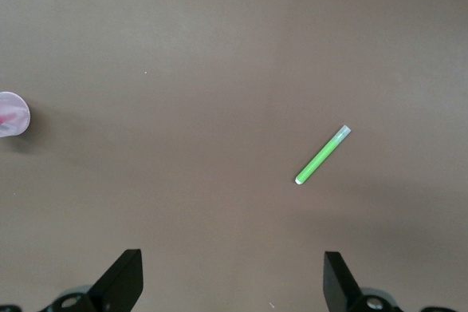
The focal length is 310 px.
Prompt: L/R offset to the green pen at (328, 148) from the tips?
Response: right by 14.0 cm

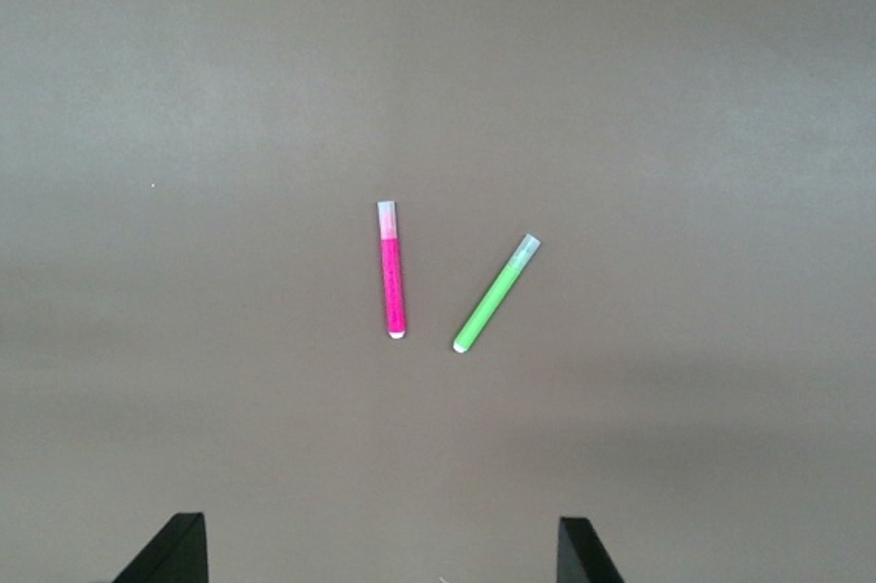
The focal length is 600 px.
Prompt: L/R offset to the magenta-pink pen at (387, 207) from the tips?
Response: left by 2.3 cm

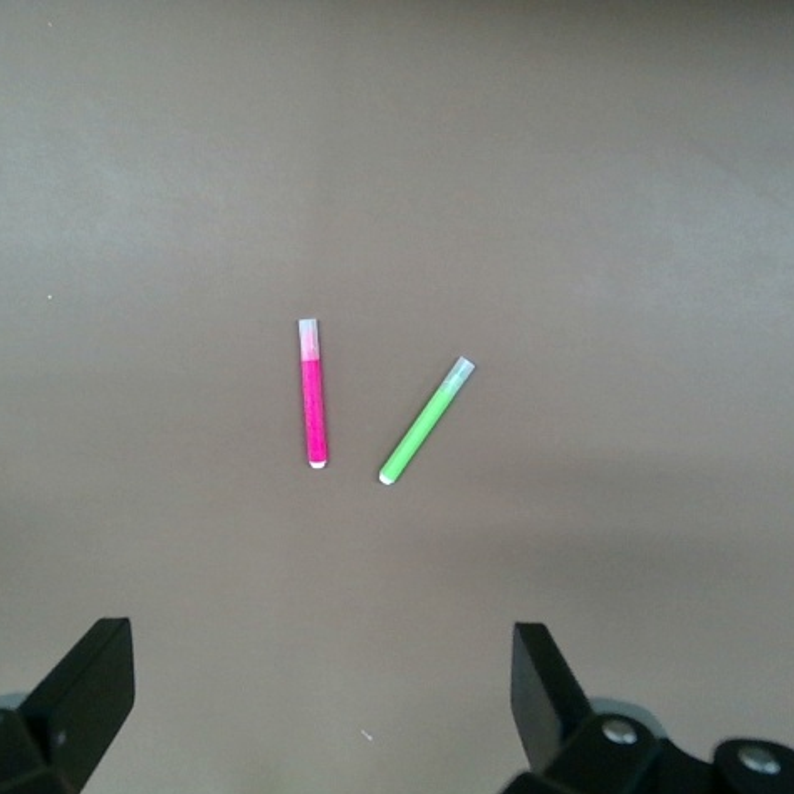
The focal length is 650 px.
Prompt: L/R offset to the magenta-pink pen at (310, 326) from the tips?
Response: left by 3.9 cm

